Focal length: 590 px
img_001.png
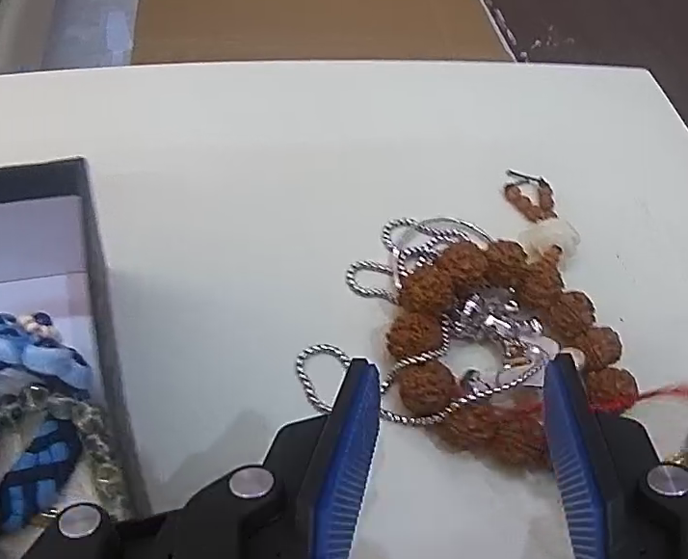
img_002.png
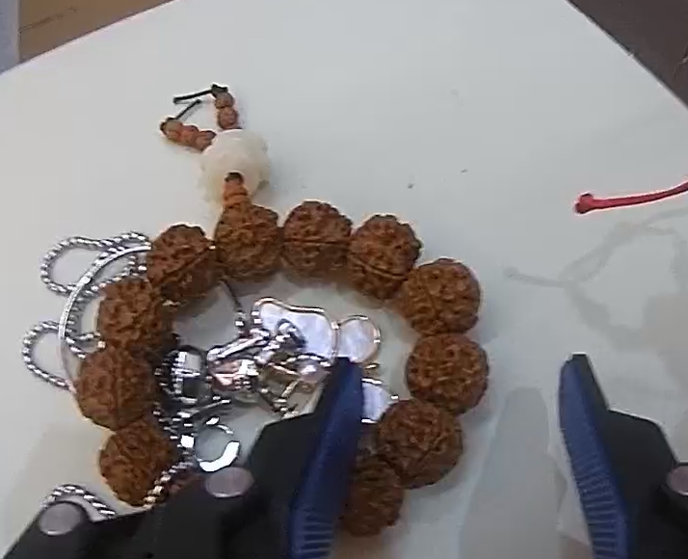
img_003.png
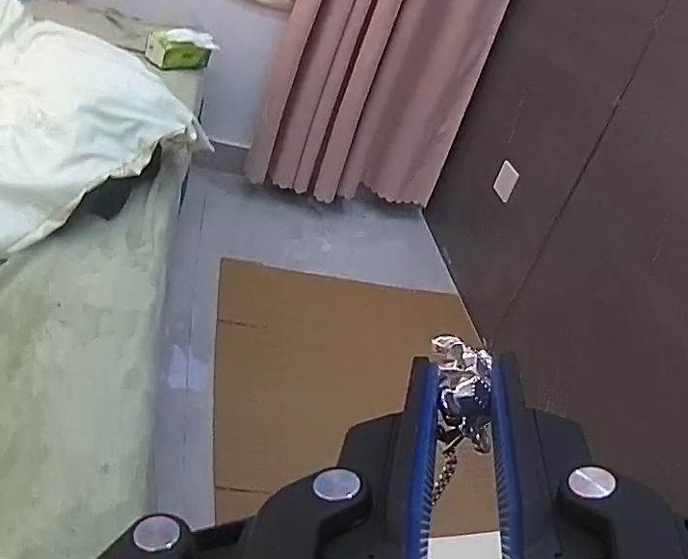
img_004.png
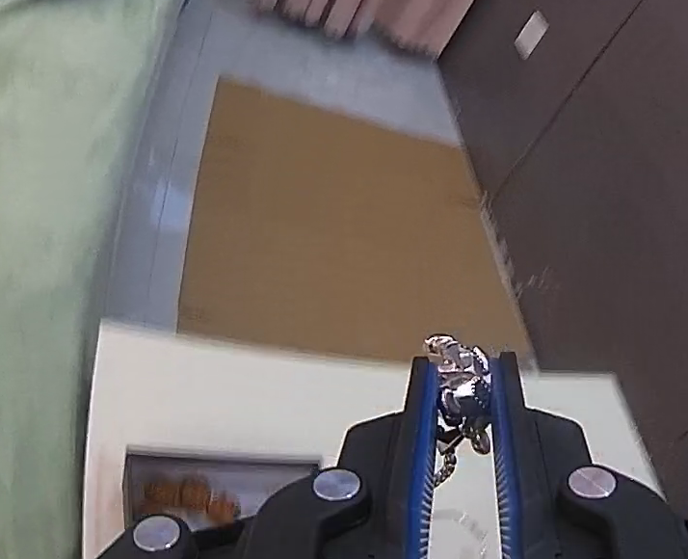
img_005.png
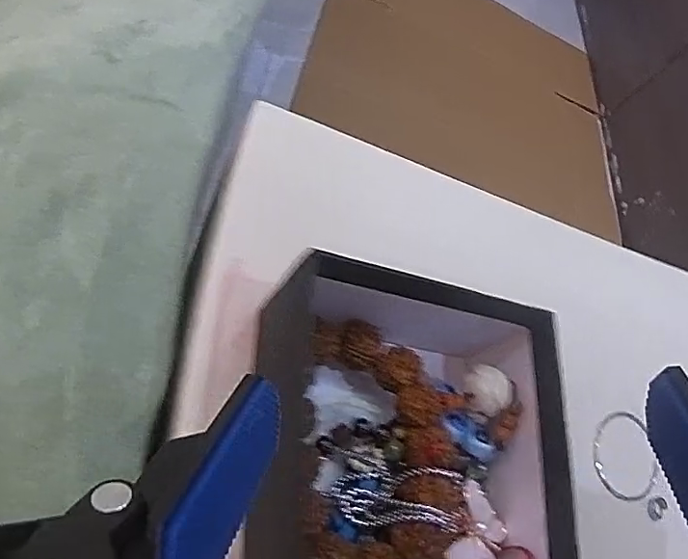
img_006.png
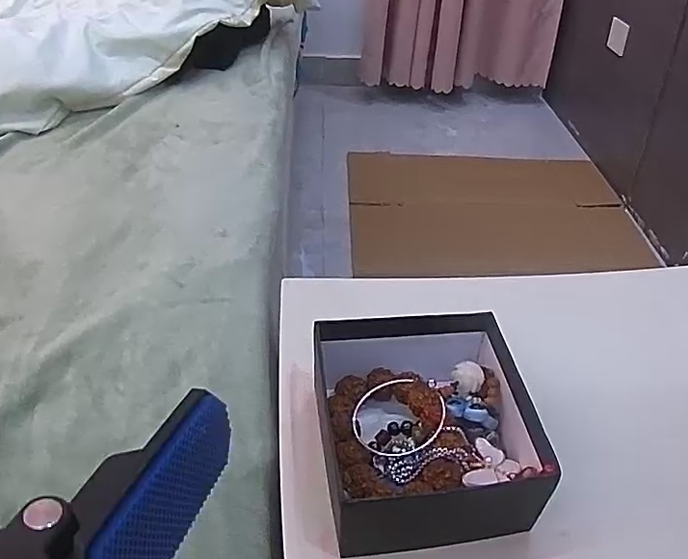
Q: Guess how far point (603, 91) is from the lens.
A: Maybe 1466 millimeters.
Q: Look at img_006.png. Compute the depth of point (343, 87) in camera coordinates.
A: About 1908 millimeters from the camera.
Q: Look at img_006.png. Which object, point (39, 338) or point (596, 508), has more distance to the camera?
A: Point (39, 338) is further away.
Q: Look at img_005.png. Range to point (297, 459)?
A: It's about 169 millimeters away.
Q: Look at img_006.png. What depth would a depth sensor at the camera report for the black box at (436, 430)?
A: It's roughly 312 millimeters from the lens.
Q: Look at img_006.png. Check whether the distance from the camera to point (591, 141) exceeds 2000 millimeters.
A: No.
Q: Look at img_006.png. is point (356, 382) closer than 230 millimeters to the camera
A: No.
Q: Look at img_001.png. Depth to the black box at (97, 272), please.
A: Maybe 154 millimeters.
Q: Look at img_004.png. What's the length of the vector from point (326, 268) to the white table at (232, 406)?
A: Around 763 millimeters.
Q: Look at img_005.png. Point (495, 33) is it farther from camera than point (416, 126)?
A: Yes.
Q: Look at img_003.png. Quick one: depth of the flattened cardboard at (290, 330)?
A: Looks like 1431 millimeters.
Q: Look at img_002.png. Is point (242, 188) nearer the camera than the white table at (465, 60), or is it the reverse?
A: Should be point (242, 188).
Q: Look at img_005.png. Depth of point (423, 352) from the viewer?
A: About 256 millimeters.
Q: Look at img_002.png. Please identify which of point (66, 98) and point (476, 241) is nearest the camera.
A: Looks like point (476, 241).
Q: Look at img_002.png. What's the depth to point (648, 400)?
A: Close to 135 millimeters.
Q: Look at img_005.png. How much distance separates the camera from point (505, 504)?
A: Depth: 227 millimeters.
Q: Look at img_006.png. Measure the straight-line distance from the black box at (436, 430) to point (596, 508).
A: 108 millimeters
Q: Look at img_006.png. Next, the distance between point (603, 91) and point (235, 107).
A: About 1177 millimeters, straight-line.
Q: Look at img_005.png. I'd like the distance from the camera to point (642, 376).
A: The camera is 327 millimeters from point (642, 376).
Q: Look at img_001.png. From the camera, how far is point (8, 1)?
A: 496 millimeters.
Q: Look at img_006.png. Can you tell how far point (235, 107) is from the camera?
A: Around 714 millimeters.
